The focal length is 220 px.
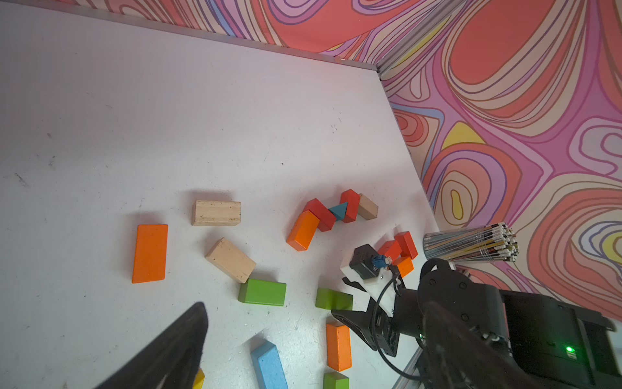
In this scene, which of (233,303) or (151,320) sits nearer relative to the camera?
(151,320)

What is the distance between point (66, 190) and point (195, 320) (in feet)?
0.918

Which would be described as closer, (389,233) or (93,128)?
(93,128)

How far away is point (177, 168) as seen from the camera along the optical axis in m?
0.312

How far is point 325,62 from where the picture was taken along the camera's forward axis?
1.921 ft

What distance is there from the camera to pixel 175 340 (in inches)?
2.93

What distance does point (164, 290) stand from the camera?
0.267 meters

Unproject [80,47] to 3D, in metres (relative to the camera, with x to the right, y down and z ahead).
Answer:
(-0.305, -0.176, 0.286)

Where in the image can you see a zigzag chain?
(320, 215)

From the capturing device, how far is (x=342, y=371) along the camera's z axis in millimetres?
372

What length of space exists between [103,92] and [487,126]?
83.1 centimetres

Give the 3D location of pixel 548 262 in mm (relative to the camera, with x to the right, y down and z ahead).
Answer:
(621, 176, 570)

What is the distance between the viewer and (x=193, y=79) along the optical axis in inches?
14.25

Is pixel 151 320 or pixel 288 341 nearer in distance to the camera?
pixel 151 320

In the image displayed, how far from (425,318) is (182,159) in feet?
1.122

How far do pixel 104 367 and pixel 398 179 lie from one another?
0.648m

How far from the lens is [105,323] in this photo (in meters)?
0.232

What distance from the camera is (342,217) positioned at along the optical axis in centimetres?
42.7
